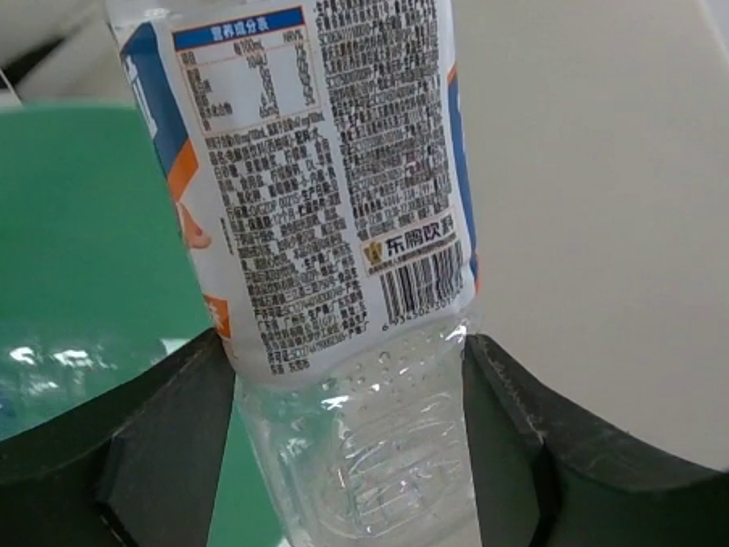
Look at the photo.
**Of the two, the surface at (405, 370) and the surface at (542, 238), which is closest to the camera?**
the surface at (405, 370)

**Of the two, the surface at (78, 444) and the surface at (383, 491), which is closest to the camera?**
the surface at (78, 444)

**Of the two, the surface at (341, 134) and the surface at (720, 54), which is closest to the camera?**
the surface at (341, 134)

**Estimate the camera's range to the surface at (520, 389). Measure in inches.**
approximately 4.1 inches

**The surface at (383, 491) to the surface at (520, 389), how far, in inches?**
approximately 2.9 inches

**how far apart the surface at (78, 444) and the surface at (405, 370)
Measure in inches.**
approximately 3.1 inches

